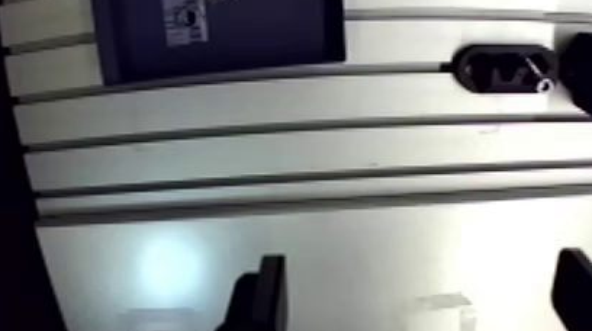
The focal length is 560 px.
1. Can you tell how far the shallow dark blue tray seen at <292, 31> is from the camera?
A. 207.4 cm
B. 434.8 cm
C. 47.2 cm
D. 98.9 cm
C.
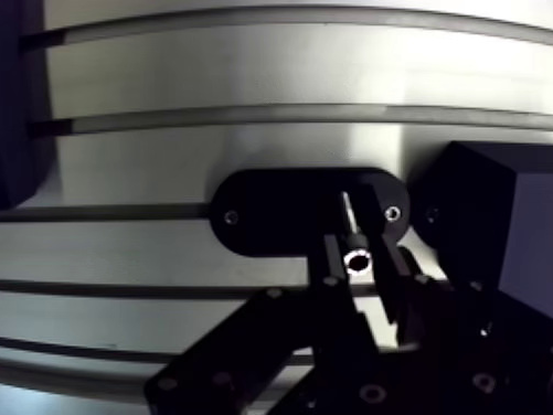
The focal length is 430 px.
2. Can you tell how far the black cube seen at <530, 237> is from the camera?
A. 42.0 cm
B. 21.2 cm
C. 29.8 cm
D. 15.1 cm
D.
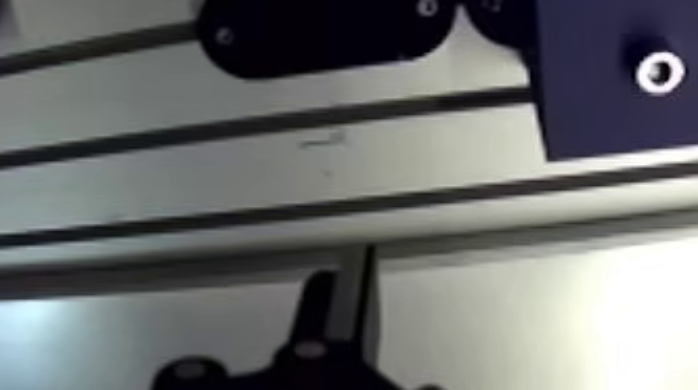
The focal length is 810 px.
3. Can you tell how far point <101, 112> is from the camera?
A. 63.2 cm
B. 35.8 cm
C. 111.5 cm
B.
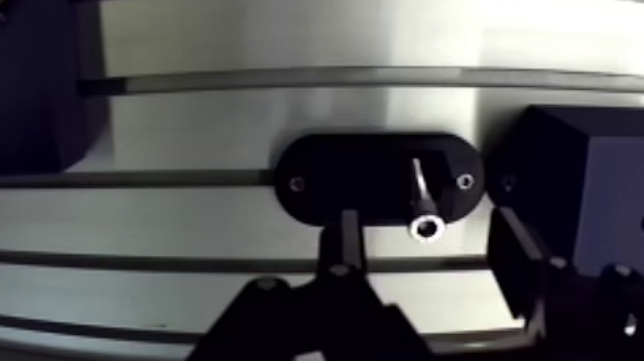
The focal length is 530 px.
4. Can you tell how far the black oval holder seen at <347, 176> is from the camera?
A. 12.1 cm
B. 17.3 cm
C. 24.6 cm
C.
